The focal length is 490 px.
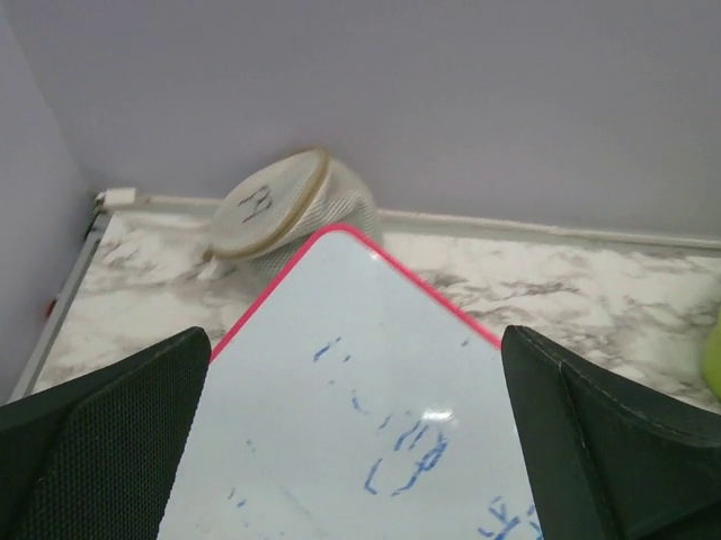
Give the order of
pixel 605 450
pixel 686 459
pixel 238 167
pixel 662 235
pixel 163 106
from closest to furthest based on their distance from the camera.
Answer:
pixel 686 459
pixel 605 450
pixel 163 106
pixel 238 167
pixel 662 235

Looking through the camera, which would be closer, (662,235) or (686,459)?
(686,459)

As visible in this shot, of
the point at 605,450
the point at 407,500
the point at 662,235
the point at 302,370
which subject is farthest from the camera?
the point at 662,235

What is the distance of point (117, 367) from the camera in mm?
109

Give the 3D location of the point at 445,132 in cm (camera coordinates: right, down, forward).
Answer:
(9.9, -15.9, 56.3)

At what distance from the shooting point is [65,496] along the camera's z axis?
82 mm

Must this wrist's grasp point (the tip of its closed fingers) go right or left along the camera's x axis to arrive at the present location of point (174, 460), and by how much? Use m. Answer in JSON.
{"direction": "left", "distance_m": 0.045}

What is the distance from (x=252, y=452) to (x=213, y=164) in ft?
1.24

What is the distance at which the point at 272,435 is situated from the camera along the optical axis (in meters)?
0.35

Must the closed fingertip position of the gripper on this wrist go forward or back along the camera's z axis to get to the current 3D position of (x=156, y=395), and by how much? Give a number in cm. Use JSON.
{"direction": "back", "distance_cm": 3.5}

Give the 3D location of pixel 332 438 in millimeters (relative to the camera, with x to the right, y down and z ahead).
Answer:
(-19, 117, 338)

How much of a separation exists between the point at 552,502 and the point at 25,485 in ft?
0.33

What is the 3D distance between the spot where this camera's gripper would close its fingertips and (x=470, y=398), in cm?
20.4

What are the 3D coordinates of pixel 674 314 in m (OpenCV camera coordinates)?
(0.390, 0.055, 0.587)

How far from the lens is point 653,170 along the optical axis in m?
0.60

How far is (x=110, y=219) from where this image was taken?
605 millimetres

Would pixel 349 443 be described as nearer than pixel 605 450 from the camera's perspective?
No

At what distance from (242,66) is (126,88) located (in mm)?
130

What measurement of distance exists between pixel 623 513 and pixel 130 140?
0.62m

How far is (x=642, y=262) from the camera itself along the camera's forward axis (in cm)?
63.8

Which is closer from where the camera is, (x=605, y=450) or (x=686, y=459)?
(x=686, y=459)

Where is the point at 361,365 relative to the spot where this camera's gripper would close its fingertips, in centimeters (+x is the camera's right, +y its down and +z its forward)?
(0.2, 4.7, 19.8)

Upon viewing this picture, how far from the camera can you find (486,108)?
0.54m

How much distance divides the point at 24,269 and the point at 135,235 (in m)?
0.12

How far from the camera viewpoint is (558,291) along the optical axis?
0.59m

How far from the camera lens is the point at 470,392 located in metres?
0.33

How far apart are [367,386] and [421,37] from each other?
345 millimetres
